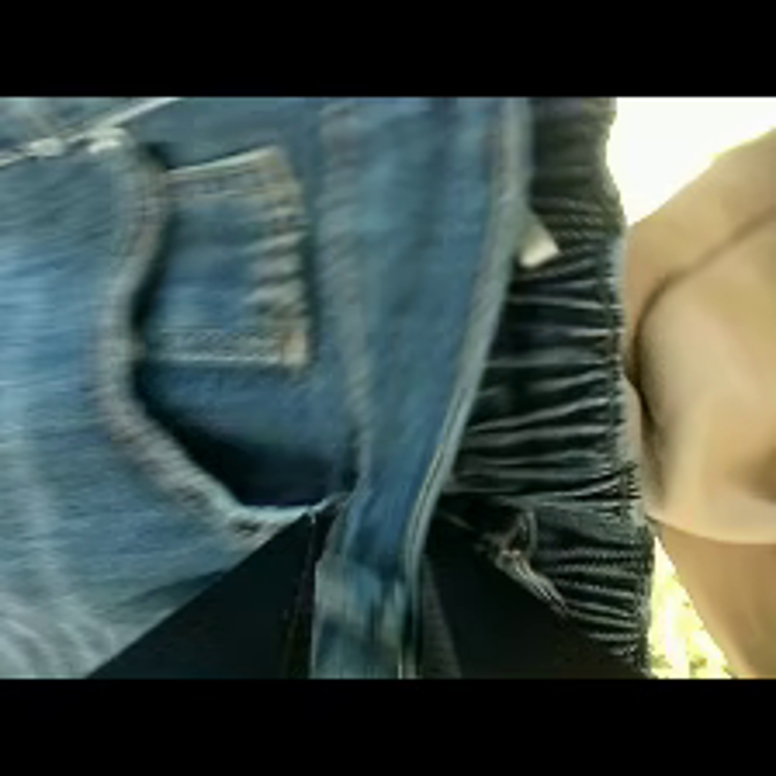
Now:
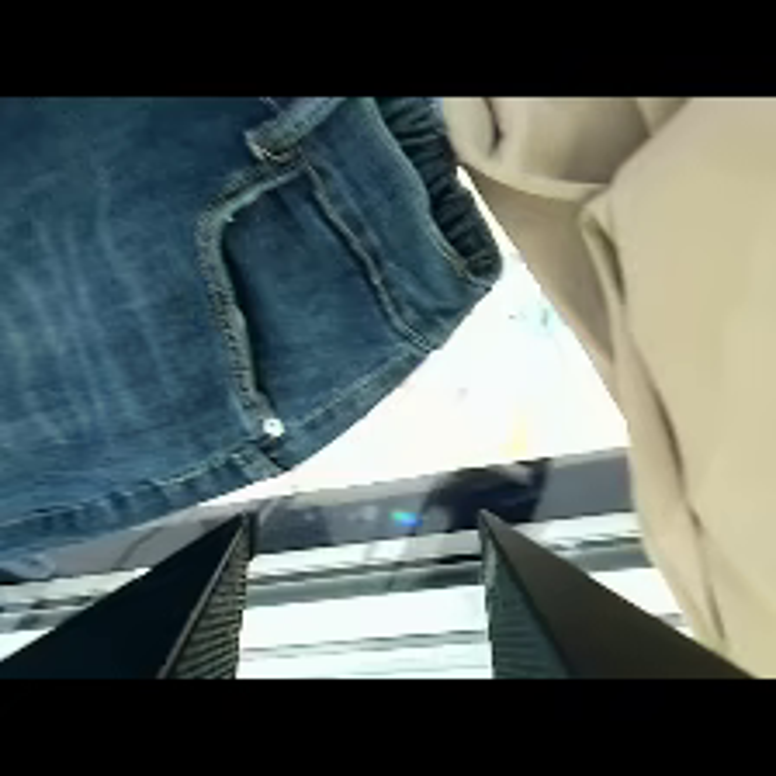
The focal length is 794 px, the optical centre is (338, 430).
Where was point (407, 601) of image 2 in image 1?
out of view
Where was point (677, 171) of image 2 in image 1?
out of view
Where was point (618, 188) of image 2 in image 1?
out of view
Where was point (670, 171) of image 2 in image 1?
out of view
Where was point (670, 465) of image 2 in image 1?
out of view
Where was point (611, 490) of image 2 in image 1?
out of view
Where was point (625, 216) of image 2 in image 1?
out of view
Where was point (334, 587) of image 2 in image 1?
out of view
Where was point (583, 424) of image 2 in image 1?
out of view
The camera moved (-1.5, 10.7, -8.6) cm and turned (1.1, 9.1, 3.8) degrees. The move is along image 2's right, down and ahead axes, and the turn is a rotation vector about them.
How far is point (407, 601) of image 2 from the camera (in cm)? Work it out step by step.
Match in image 1: out of view, so can't triangulate
Estimated depth ≈ 41.5 cm
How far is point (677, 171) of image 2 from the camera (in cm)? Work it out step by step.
Match in image 1: out of view, so can't triangulate
Estimated depth ≈ 25.4 cm
